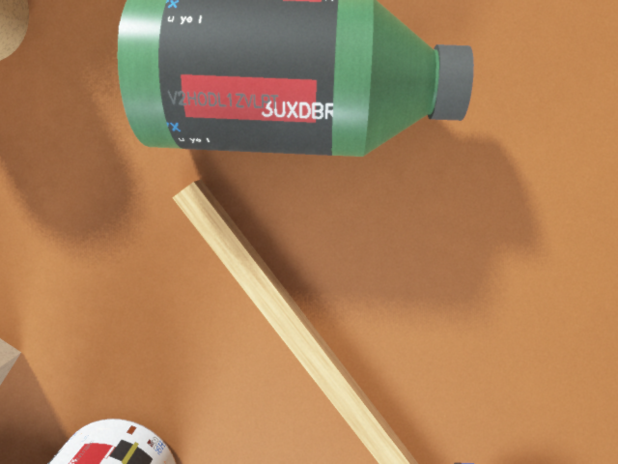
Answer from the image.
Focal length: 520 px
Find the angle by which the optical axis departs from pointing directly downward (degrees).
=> 12
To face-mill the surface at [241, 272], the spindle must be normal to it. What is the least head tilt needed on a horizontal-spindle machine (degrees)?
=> 90
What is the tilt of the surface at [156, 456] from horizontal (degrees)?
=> 90
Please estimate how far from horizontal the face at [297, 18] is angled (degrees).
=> 35
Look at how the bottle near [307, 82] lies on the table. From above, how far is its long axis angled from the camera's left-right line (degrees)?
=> 2
